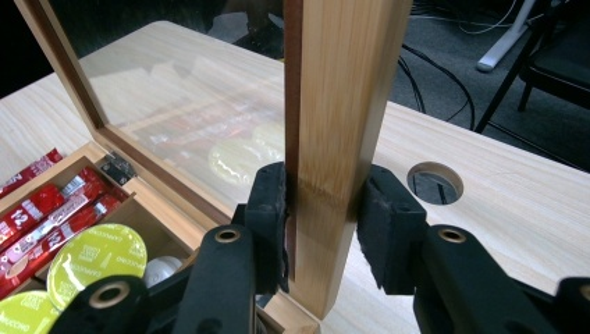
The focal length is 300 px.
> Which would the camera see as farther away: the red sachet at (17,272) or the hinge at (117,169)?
the hinge
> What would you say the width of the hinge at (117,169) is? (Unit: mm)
16 millimetres
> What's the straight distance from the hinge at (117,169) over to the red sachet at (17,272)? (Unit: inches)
3.3 inches
